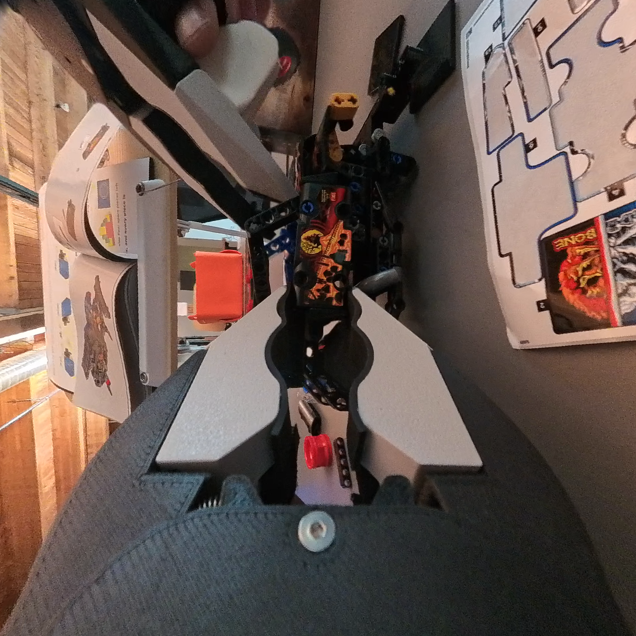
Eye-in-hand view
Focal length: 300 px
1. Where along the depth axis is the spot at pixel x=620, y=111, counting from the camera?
8.2 centimetres
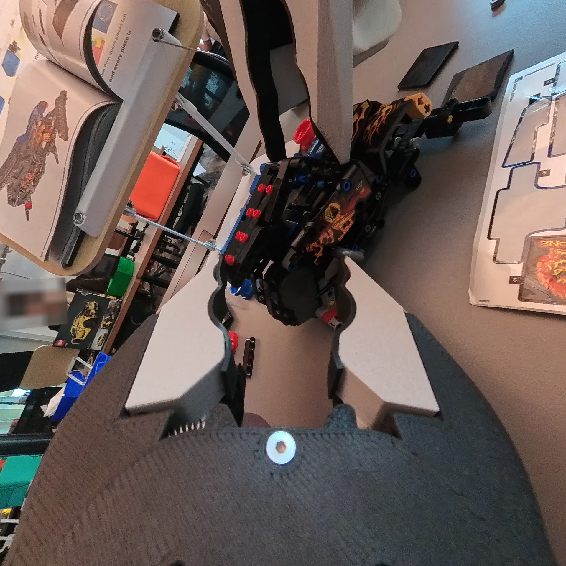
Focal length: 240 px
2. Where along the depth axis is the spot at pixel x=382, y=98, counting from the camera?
22.5 centimetres
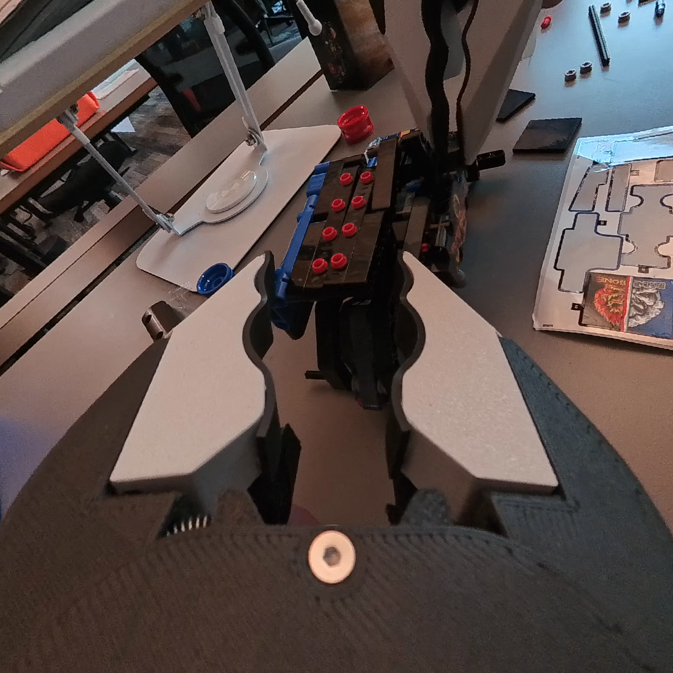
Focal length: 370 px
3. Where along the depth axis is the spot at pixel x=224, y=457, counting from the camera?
6.8 centimetres
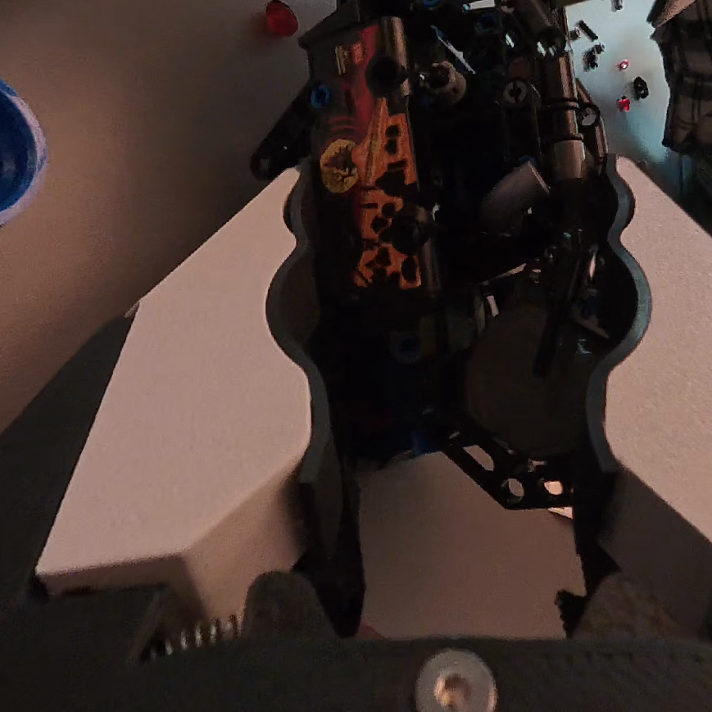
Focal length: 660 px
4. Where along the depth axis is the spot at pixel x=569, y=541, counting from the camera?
24.8 centimetres
